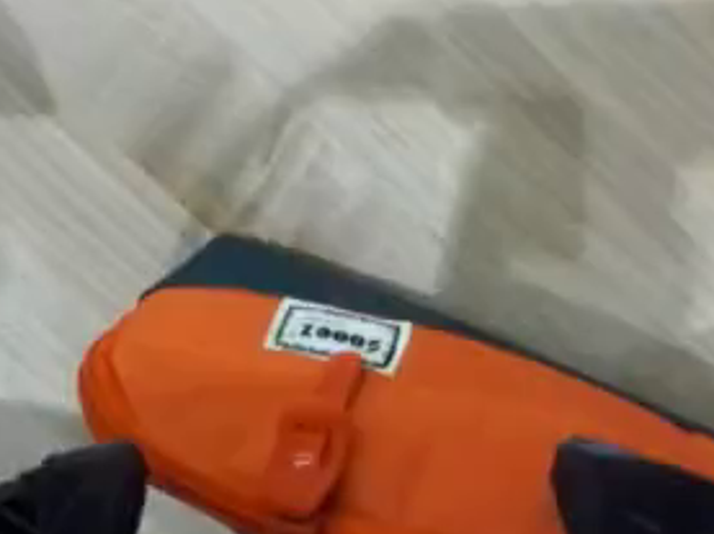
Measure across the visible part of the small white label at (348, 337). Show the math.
Real size ~ 3.6 cm
Opposite edges: (274, 322), (403, 349)
Size in the image = sqrt((403 - 274)**2 + (349 - 322)**2) = 132 px
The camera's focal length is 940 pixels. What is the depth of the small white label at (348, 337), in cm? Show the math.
Depth = focal length * real size / size in the image = 940 * 3.6 / 132 = 25.6 cm
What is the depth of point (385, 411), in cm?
23.6
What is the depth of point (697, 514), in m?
0.151
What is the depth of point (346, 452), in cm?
22.3
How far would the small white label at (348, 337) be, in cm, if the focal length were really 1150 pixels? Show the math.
Depth = focal length * real size / size in the image = 1150 * 3.6 / 132 = 31.4 cm
